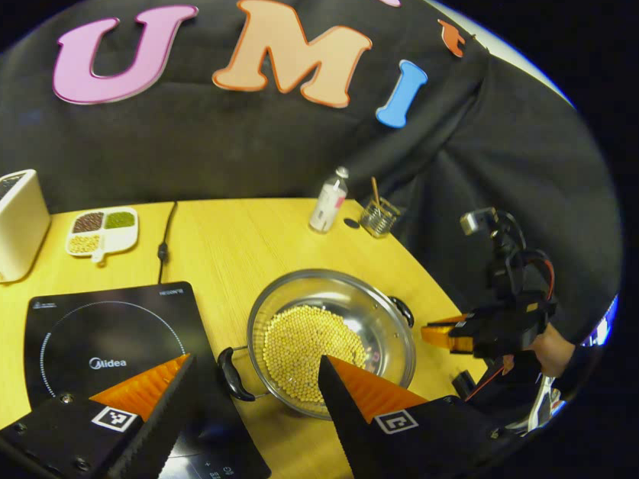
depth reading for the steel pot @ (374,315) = 37.4 centimeters.
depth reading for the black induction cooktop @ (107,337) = 17.2 centimeters.
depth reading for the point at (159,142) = 38.8 centimeters.
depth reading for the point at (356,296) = 38.4 centimeters.
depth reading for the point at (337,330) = 35.9 centimeters.
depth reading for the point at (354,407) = 8.1 centimeters.
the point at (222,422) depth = 16.7 centimeters.
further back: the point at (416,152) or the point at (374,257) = The point at (416,152).
